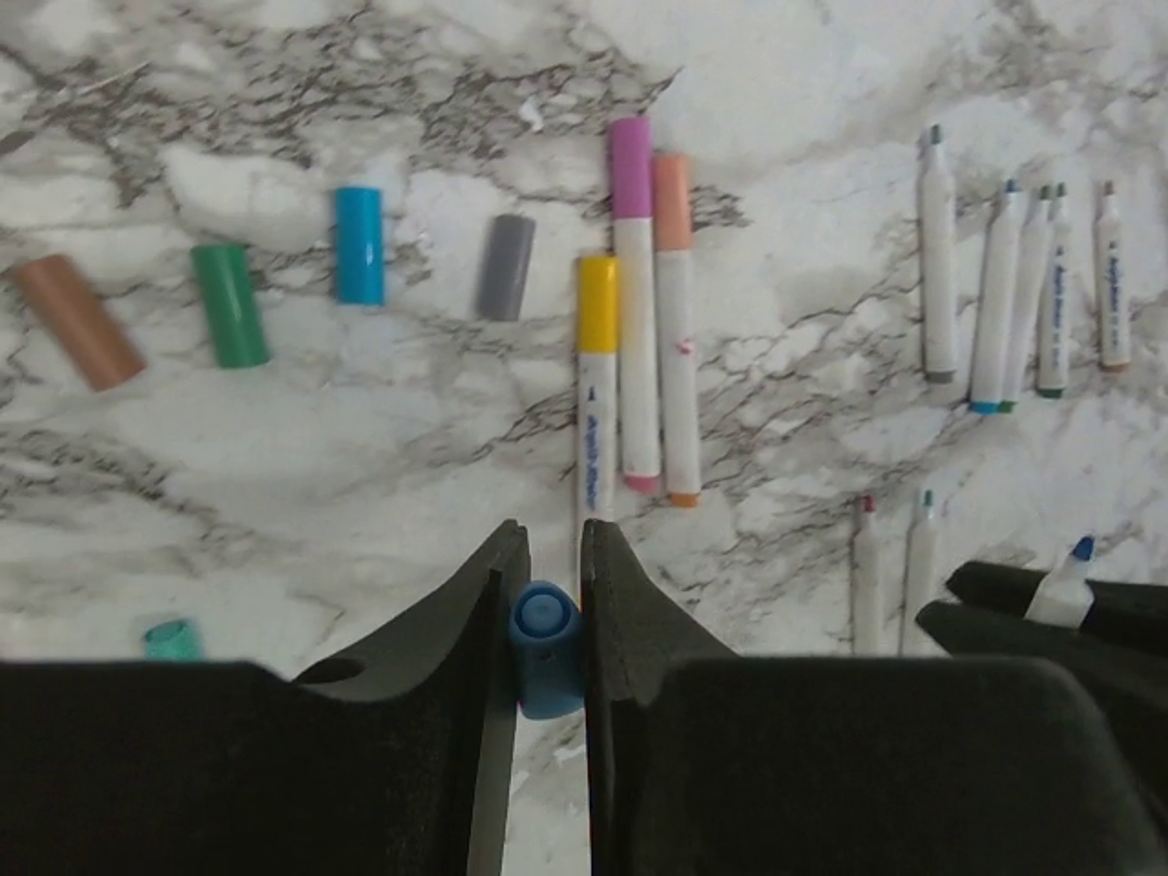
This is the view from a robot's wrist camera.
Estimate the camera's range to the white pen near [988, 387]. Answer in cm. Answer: Approximately 35 centimeters
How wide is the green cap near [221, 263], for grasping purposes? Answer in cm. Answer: Approximately 1 centimeter
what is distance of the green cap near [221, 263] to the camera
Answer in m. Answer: Approximately 0.17 meters
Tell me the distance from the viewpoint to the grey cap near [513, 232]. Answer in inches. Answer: Approximately 8 inches
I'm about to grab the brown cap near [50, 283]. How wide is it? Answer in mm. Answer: Approximately 12 millimeters
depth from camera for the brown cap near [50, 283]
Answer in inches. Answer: Approximately 6 inches
